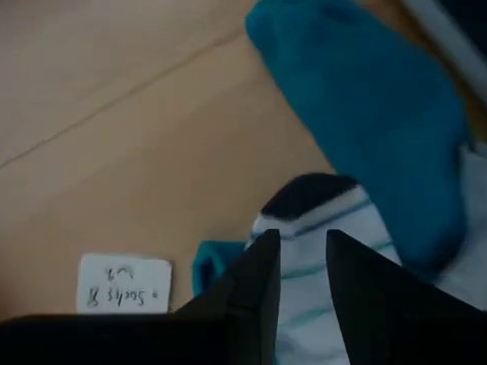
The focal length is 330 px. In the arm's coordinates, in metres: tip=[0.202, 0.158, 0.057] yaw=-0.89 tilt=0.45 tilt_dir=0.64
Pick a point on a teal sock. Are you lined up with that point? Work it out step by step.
Teal sock: pixel (373, 112)
Spot straight below the gripper: (295, 236)
Error right in the picture ≈ 0.040 m
Error up in the picture ≈ 0.060 m
Picture right, in the arm's axes = (cos(yaw), sin(yaw)) = (cos(-0.89), sin(-0.89)) = (0.629, -0.777)
Picture up, in the arm's axes = (-sin(yaw), cos(yaw)) = (0.777, 0.629)
Move = error right × picture right + error up × picture up = 0.040 × (0.629, -0.777) + 0.060 × (0.777, 0.629) = (0.072, 0.007) m
New position = tip + move = (0.202, 0.158) + (0.072, 0.007) = (0.274, 0.165) m
Distance to move = √(0.072² + 0.007²) = 0.072 m
Lined up (within 0.02 m)? 0.072 ≥ 0.02, so no
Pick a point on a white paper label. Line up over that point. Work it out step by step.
White paper label: pixel (126, 284)
Spot straight below the gripper: (295, 236)
Error right in the picture ≈ -0.082 m
Error up in the picture ≈ -0.025 m
Picture right, in the arm's axes = (cos(yaw), sin(yaw)) = (cos(-0.89), sin(-0.89)) = (0.629, -0.777)
Picture up, in the arm's axes = (-sin(yaw), cos(yaw)) = (0.777, 0.629)
Move = error right × picture right + error up × picture up = -0.082 × (0.629, -0.777) + (-0.025) × (0.777, 0.629) = (-0.071, 0.048) m
New position = tip + move = (0.202, 0.158) + (-0.071, 0.048) = (0.131, 0.206) m
Distance to move = √((-0.071)² + 0.048²) = 0.086 m
Lined up already (within 0.02 m)? 0.086 ≥ 0.02, so no
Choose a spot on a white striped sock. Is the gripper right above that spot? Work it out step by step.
White striped sock: pixel (301, 294)
Spot straight below the gripper: (295, 236)
Error right in the picture ≈ 0.004 m
Error up in the picture ≈ -0.027 m
Picture right, in the arm's axes = (cos(yaw), sin(yaw)) = (cos(-0.89), sin(-0.89)) = (0.629, -0.777)
Picture up, in the arm's axes = (-sin(yaw), cos(yaw)) = (0.777, 0.629)
Move = error right × picture right + error up × picture up = 0.004 × (0.629, -0.777) + (-0.027) × (0.777, 0.629) = (-0.018, -0.020) m
New position = tip + move = (0.202, 0.158) + (-0.018, -0.020) = (0.184, 0.138) m
Distance to move = √((-0.018)² + (-0.020)²) = 0.027 m
Lined up (within 0.02 m)? 0.027 ≥ 0.02, so no
